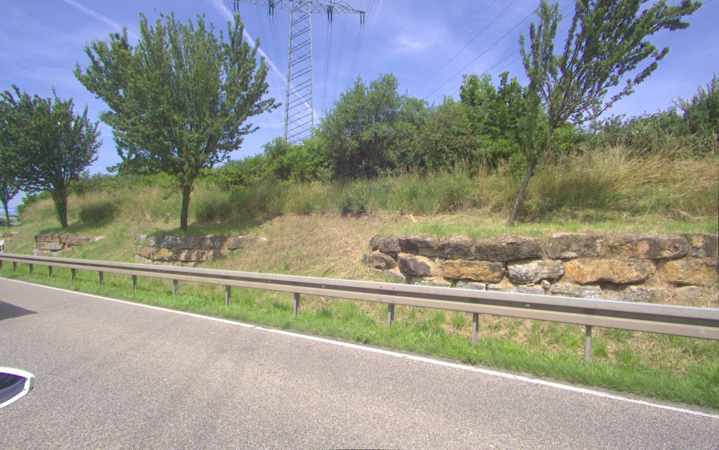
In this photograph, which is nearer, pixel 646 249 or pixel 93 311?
pixel 646 249

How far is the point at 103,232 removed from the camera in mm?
18975

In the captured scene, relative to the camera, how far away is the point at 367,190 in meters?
12.7

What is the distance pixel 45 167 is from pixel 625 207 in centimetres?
2402

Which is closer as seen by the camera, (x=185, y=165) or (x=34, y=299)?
(x=34, y=299)

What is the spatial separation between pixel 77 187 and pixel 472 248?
30.9 m

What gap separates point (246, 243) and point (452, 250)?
7559 millimetres

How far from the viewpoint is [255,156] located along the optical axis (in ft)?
66.6

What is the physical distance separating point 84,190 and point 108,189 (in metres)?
2.51

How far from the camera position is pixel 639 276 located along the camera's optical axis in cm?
592

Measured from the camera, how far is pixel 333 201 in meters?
12.7

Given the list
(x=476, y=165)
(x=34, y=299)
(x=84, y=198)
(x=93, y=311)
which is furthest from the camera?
(x=84, y=198)

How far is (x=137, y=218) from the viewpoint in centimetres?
1955

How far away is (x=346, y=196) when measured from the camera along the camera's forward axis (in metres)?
12.8

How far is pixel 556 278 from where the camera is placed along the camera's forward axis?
6389 millimetres

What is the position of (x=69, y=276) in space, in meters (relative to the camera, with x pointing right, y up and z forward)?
(-10.63, -1.56, 13.46)

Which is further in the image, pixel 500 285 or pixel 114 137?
pixel 114 137

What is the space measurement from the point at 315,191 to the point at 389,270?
253 inches

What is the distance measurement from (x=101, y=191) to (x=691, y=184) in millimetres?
33997

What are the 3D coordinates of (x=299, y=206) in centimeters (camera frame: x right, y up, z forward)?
(-219, 90, 1330)

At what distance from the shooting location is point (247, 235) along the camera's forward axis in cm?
1259

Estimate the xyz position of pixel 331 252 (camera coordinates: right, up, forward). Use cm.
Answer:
(-82, -55, 1050)

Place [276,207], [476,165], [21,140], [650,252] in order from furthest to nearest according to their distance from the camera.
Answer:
1. [21,140]
2. [276,207]
3. [476,165]
4. [650,252]
